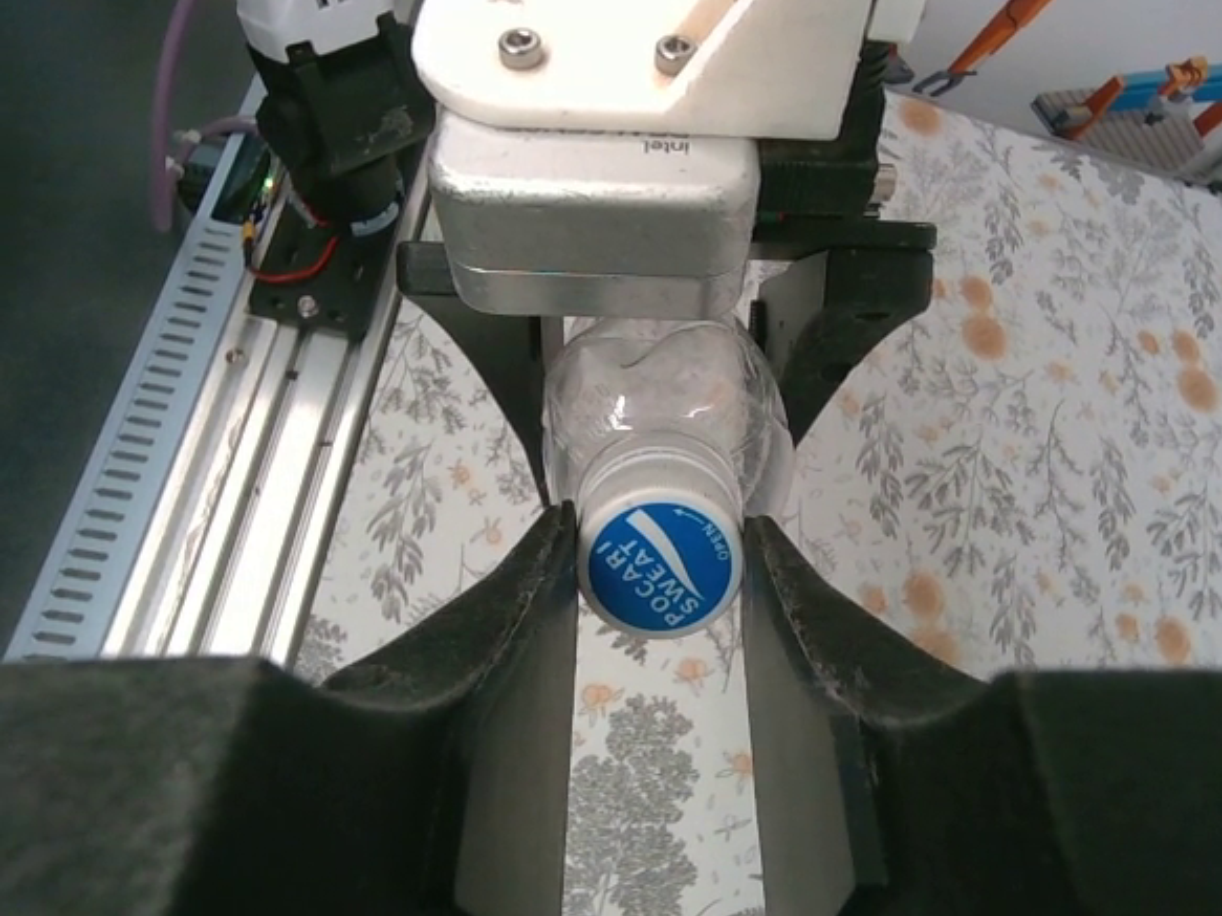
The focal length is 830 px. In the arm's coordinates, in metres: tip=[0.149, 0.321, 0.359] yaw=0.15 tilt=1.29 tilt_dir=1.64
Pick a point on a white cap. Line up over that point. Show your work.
White cap: at (659, 493)
Spot straight below the gripper: (665, 532)
Offset right in the image ≈ -0.005 m
Offset up in the image ≈ 0.003 m
Image right, in the arm's axes = (cos(yaw), sin(yaw)) = (cos(0.15), sin(0.15)) = (0.989, 0.149)
Image up, in the arm's axes = (-sin(yaw), cos(yaw)) = (-0.149, 0.989)
Move = offset right × image right + offset up × image up = -0.005 × (0.989, 0.149) + 0.003 × (-0.149, 0.989) = (-0.005, 0.002) m
Target = tip + move = (0.149, 0.321) + (-0.005, 0.002) = (0.144, 0.323) m
Distance to move = √((-0.005)² + 0.002²) = 0.005 m
Lined up already (within 0.02 m)? 0.005 < 0.02, so yes
